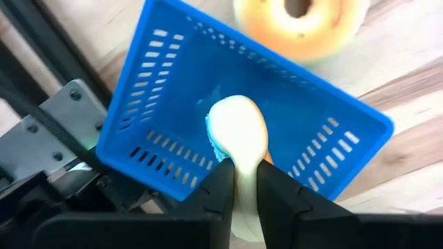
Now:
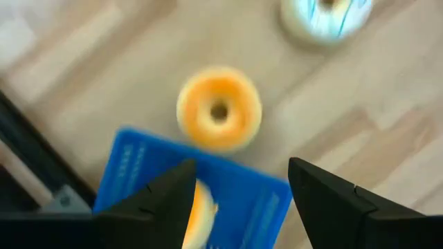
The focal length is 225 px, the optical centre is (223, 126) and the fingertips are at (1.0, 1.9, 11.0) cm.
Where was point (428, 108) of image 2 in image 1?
out of view
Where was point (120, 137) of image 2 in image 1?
[149, 7]
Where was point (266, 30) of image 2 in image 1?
out of view
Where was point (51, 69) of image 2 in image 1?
out of view
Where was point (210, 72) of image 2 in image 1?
out of view
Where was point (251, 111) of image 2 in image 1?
[354, 3]
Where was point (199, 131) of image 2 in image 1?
[264, 22]
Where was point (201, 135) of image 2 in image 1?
[267, 28]
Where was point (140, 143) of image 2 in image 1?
[179, 24]
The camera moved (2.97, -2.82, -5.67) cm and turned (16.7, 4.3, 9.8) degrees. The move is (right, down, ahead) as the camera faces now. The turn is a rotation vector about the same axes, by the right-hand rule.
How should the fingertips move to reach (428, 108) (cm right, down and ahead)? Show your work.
Same point in image 1: out of view, so can't triangulate
Depth ~ 23.5 cm
Right of the camera ~ 21.8 cm
Down from the camera ~ -1.9 cm
Offset = (right, down, depth) - fingertips = (21.8, -1.9, 23.5) - (1.0, 1.9, 11.0) = (20.8, -3.8, 12.5) cm
If I closed now, would that point be between the fingertips? no
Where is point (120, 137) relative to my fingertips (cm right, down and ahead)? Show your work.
Same point in image 1: (149, 7)
Lens distortion: small
With the camera's turn undone = (149, 7) rotated by (-16.7, -4.3, -9.8) degrees = (125, 93)
Parallax in y = 93 - 137 = -44 px
Pixels from centre = 93 - 126 = -33 px
Depth = (focal length * move down - pixels from centre * move ahead) / parallax = (225 * (-2.82) - (-33) * (-5.67)) / (-44) = (-634.5 - 187.11) / (-44) = -821.61 / (-44) = 18.7 cm
Right of the camera = (x - centre x) * depth / focal length = (120 - 223) * 18.7 / 225 = -8.6 cm
Down from the camera = (y - centre y) * depth / focal length = (137 - 126) * 18.7 / 225 = 0.9 cm
Offset = (right, down, depth) - fingertips = (-8.6, 0.9, 18.7) - (1.0, 1.9, 11.0) = (-9.6, -1.0, 7.7) cm
If I closed now, would that point be between the fingertips? no
